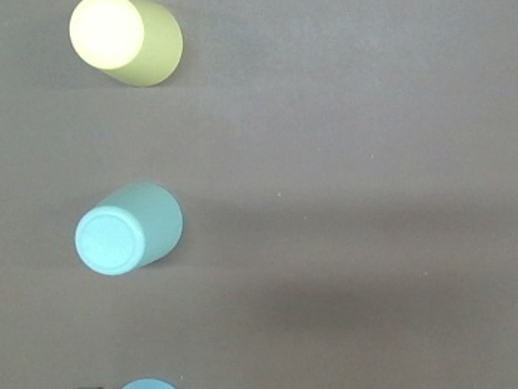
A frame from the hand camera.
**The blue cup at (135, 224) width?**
6.3cm

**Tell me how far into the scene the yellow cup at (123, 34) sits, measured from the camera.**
42.0cm

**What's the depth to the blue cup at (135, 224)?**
44.8cm

